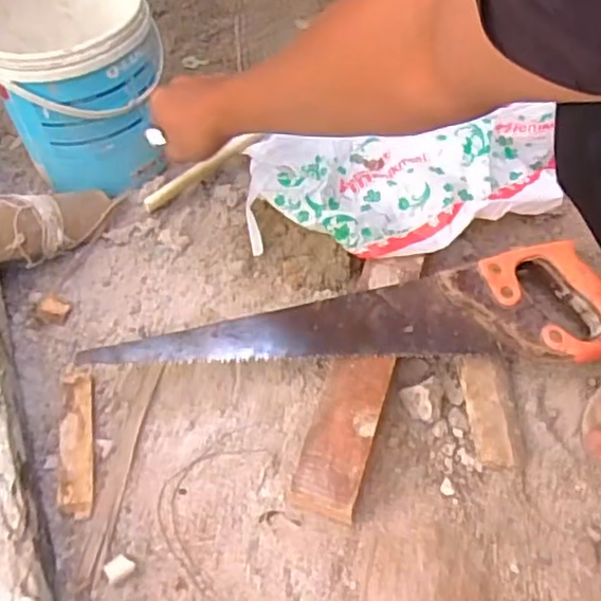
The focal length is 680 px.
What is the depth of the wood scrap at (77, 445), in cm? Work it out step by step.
Edge pixels: (76, 372), (76, 518)
Real size: about 12.3 cm
Size in pixels = 518 - 372 = 146 px
Distance = focal length * real size / size in pixels = 680 * 12.3 / 146 = 57.3 cm
